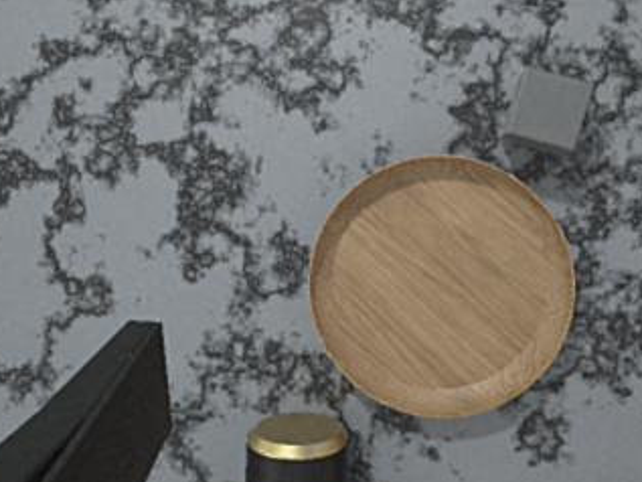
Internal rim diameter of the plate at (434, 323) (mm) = 134
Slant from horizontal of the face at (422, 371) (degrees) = 0
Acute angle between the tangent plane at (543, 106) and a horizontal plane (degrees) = 0
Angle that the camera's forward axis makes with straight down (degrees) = 11
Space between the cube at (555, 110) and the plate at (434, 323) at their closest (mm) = 16
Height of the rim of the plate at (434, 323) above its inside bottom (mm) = 13
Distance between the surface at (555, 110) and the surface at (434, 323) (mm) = 126
